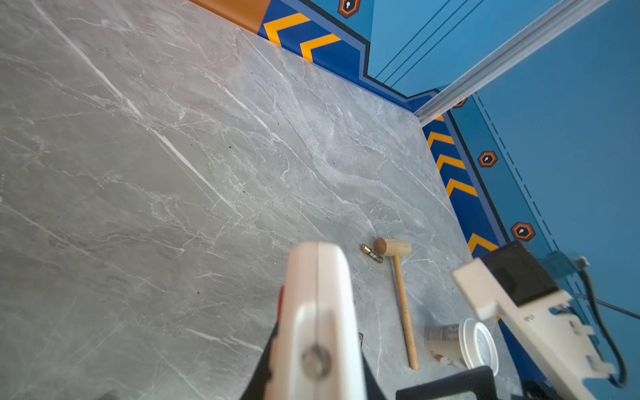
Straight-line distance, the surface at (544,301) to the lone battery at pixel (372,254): 24.1 cm.
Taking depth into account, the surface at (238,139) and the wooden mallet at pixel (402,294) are 33.5 cm apart.
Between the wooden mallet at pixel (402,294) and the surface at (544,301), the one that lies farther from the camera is the wooden mallet at pixel (402,294).
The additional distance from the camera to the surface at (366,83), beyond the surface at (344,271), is 53.6 cm.
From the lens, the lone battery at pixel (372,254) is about 36.2 cm away.
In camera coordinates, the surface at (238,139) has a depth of 30.4 cm.
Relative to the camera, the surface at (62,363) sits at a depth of 15.6 cm.
